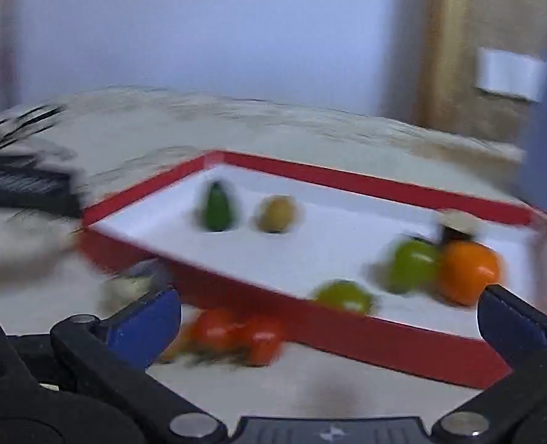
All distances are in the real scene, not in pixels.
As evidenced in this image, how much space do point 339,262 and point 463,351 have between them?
136 mm

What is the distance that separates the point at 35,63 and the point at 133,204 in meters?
1.187

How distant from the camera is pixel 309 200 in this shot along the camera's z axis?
41.5 cm

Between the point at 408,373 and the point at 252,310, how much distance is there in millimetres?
88

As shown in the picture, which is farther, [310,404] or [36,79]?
[36,79]

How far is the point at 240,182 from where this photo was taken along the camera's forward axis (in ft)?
1.452

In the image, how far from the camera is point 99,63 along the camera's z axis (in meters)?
1.186

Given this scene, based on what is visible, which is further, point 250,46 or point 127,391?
point 250,46

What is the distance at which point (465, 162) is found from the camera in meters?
0.566

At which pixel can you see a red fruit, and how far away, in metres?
(232,330), 0.231 metres

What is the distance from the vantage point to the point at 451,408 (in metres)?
0.199

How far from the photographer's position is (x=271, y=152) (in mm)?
559

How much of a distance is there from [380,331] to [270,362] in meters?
0.058

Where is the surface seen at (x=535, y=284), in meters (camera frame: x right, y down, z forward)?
(0.185, 0.049, 0.291)

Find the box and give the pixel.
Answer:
(460, 200)

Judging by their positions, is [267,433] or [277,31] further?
[277,31]

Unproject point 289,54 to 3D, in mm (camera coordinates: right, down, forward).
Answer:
(33, -400, 1055)

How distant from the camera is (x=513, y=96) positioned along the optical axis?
2.869 feet

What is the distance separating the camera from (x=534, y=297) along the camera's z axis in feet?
0.912
